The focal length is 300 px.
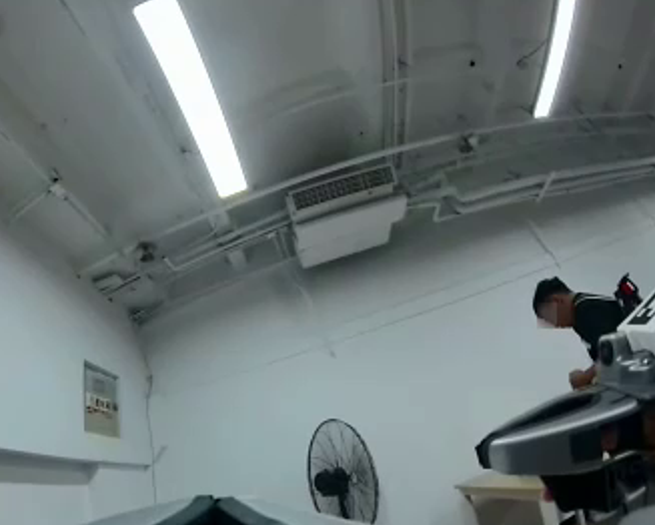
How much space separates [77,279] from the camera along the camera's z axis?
188.3 cm

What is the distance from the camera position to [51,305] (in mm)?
1452

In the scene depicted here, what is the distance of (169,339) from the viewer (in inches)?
103.16

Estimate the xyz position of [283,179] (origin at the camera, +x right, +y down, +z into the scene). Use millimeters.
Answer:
(-358, -737, 2734)

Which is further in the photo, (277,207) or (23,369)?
(277,207)

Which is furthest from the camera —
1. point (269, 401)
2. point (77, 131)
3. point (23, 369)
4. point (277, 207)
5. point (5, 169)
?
point (277, 207)

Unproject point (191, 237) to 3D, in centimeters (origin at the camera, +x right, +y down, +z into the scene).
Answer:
(-115.1, -26.3, 249.6)

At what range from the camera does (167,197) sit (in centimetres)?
222.6

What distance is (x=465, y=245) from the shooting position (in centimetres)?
328.1

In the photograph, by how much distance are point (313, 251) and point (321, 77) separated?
1.376m

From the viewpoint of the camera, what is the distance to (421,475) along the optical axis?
2.063 meters

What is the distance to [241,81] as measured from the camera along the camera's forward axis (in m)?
2.001

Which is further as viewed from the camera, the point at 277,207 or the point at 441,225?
the point at 441,225

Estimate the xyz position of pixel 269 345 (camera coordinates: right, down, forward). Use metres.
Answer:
(-0.497, 0.735, 2.624)

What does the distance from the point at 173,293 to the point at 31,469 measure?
7.107 feet

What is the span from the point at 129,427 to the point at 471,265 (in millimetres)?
3502

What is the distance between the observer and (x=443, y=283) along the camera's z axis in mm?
3029

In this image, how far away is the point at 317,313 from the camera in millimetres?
2821

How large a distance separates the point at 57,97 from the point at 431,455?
363.1 cm

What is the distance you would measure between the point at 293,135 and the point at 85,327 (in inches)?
88.59

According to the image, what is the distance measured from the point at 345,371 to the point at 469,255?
5.729 ft

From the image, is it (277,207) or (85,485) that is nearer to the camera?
(85,485)

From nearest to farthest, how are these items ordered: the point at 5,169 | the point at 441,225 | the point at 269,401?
the point at 5,169 → the point at 269,401 → the point at 441,225
